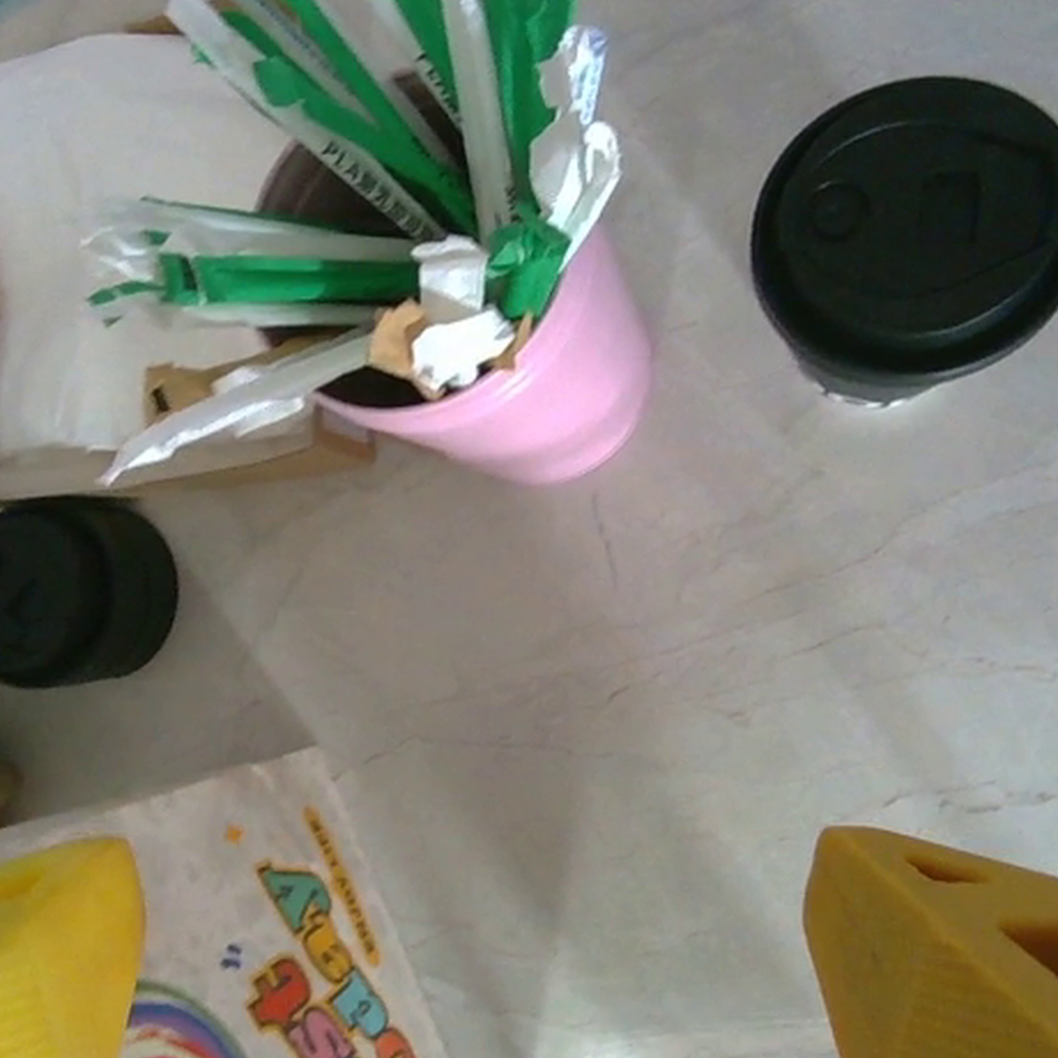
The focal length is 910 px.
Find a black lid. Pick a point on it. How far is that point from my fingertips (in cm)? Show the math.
Where the fingertips would meet: pixel (470, 884), depth ≈ 9.3 cm
Black lid: pixel (923, 219), depth ≈ 24.7 cm
Forward = object depth - fingertip depth = 24.7 - 9.3 = 15.4 cm
Right of the fingertips ≈ 12.7 cm
Down from the fingertips ≈ -12.4 cm
Distance = √(forward² + right² + down²) = √(15.4² + 12.7² + (-12.4)²) = 23.5 cm
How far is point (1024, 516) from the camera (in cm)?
34.1
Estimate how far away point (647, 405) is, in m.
0.390
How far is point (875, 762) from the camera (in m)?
0.352
